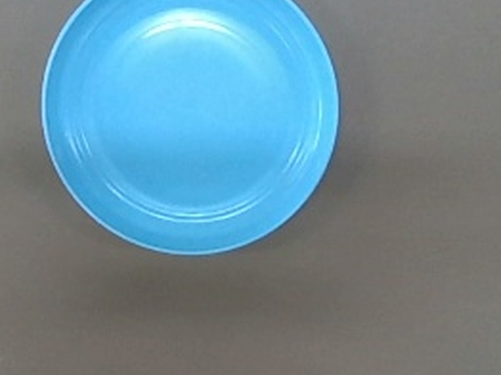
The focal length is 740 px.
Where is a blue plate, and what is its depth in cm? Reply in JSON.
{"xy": [190, 85], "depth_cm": 50.5}
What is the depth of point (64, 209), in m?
0.54
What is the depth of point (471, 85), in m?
0.51
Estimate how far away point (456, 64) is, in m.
0.50
